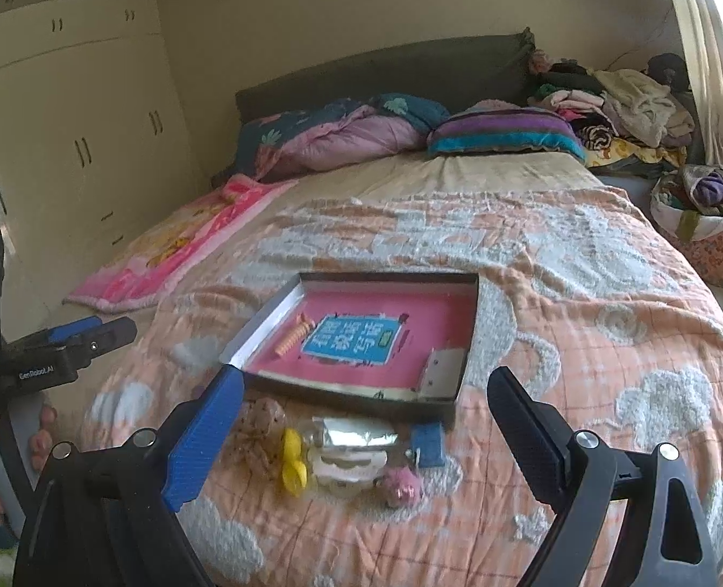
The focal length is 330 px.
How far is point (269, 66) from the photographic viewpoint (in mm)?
2040

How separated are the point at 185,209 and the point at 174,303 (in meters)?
1.120

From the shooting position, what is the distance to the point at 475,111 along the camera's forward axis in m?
1.168

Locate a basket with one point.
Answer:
(707, 219)

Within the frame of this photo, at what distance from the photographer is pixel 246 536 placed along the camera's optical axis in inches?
9.60

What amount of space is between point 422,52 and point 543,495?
227.8 centimetres

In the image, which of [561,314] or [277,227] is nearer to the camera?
[561,314]

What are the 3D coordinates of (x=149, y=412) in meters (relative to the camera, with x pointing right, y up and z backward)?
(-0.317, -0.182, -0.398)

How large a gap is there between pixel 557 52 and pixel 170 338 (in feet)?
8.129

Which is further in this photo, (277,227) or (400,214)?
(277,227)

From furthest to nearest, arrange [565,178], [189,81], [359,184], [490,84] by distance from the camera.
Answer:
[189,81] > [490,84] > [359,184] > [565,178]

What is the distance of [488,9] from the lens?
4.690 feet

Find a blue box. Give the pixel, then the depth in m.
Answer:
(429, 448), 0.266 m

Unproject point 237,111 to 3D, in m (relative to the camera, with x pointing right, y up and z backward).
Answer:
(-1.038, 1.505, -2.300)

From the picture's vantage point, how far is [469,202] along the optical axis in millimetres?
752

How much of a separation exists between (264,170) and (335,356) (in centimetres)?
126.0

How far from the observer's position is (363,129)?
1.334 meters

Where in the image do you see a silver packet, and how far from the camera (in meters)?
[358, 434], 0.288 meters

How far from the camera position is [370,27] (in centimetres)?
172.7

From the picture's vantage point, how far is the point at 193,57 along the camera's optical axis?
6.770 ft
